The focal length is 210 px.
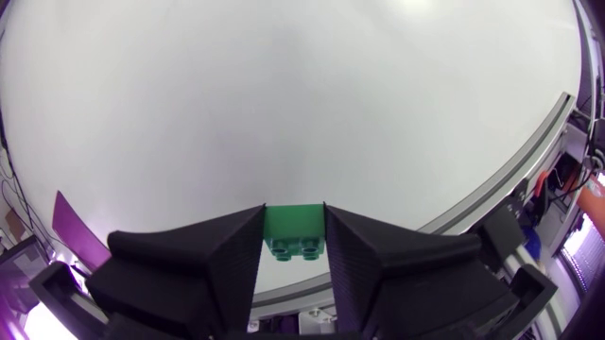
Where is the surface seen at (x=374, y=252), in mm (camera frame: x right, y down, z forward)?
(19, 23, 44)

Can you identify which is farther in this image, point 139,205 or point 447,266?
point 139,205

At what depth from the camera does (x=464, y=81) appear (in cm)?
14.0

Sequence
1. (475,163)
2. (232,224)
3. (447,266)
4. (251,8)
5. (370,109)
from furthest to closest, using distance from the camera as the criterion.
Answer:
(475,163) > (370,109) > (251,8) > (232,224) > (447,266)

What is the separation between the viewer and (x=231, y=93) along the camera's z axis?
0.477ft

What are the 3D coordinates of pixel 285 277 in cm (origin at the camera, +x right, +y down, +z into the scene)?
(-1.0, 15.4, 23.6)

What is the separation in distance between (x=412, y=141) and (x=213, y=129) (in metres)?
0.164

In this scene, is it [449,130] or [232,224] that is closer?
[232,224]

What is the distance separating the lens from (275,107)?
0.151 metres

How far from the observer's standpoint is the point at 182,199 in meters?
0.184

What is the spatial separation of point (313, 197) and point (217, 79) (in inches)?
4.89

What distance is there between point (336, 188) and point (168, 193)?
158 mm

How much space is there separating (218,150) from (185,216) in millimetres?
89

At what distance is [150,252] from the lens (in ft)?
0.120

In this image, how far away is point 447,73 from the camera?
138 mm

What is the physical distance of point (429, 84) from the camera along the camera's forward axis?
0.470 ft

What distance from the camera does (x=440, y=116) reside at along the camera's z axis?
15.4 cm

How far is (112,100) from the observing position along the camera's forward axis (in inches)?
5.53

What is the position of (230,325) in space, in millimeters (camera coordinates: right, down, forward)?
(-20, 55, 50)

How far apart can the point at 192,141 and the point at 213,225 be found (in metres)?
0.114

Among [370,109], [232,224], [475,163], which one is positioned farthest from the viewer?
[475,163]

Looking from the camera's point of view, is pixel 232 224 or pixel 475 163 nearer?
pixel 232 224

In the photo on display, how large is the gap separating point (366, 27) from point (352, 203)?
0.487 ft
